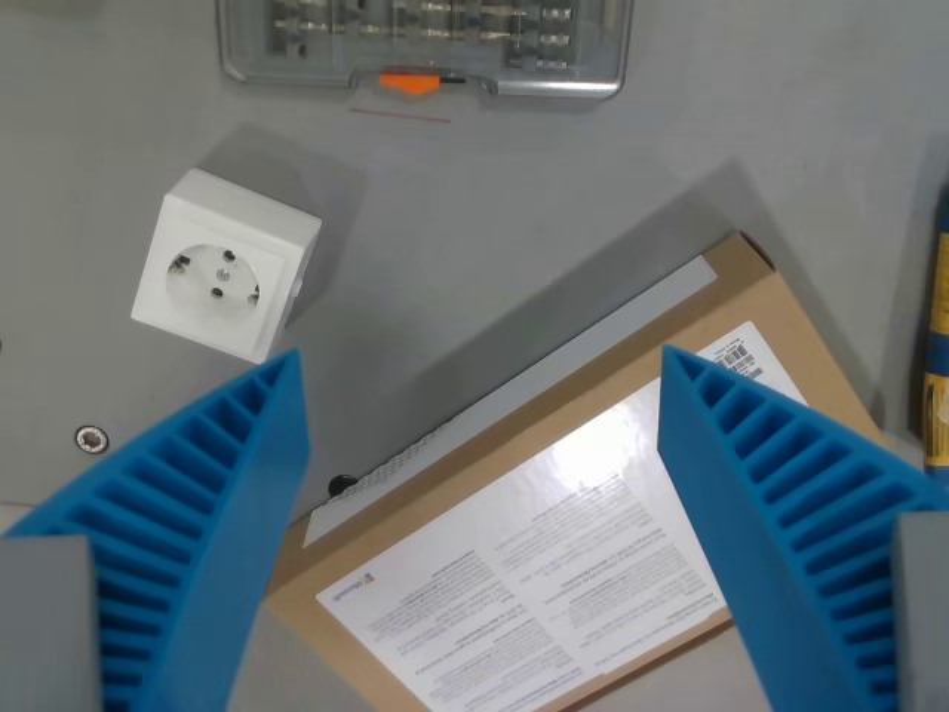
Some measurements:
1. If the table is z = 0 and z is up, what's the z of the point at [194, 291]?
3.8 cm
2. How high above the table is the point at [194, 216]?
4.7 cm
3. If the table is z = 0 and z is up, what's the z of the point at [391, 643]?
6.2 cm
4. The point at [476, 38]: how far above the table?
1.7 cm
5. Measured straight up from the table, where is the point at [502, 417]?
3.4 cm
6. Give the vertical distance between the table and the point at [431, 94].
0.0 cm
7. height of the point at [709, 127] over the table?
0.0 cm
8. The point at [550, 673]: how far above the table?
6.2 cm
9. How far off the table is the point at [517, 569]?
6.2 cm
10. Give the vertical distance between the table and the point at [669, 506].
6.3 cm
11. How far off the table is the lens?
41.8 cm
